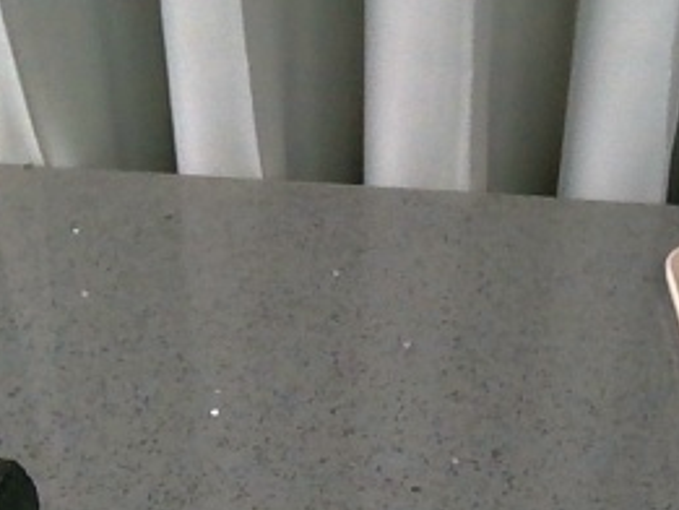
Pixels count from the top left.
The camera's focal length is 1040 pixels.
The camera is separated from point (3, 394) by fifty centimetres.
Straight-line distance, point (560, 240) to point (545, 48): thirteen centimetres.
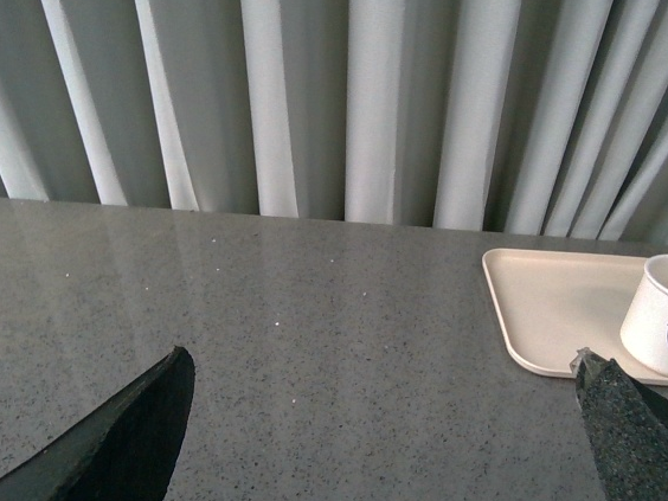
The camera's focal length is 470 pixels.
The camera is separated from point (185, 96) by sixty-two centimetres.
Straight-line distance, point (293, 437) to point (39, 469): thirty-two centimetres.
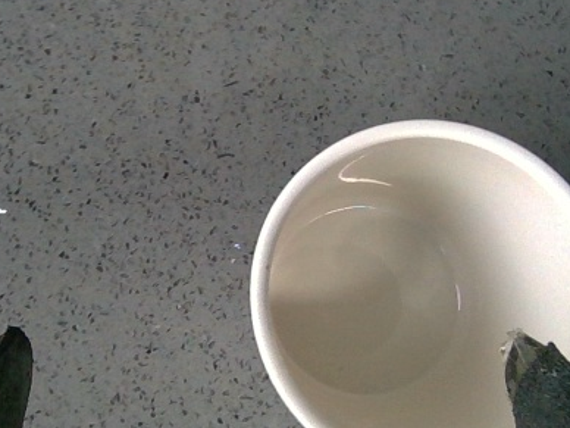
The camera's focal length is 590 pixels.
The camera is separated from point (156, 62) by twenty-five centimetres.
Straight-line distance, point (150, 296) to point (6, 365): fourteen centimetres.
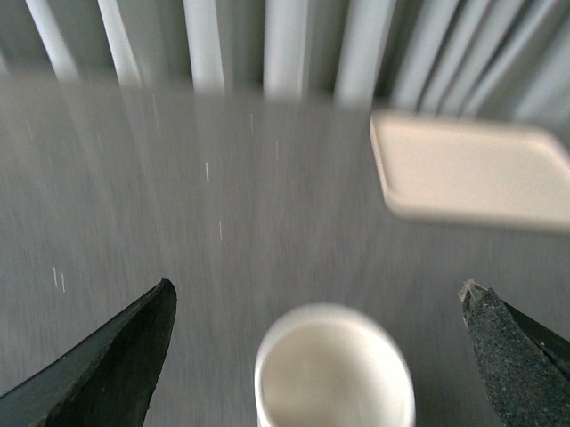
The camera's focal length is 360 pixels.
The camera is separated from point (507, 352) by eight centimetres.
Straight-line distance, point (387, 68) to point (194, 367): fifty-one centimetres.
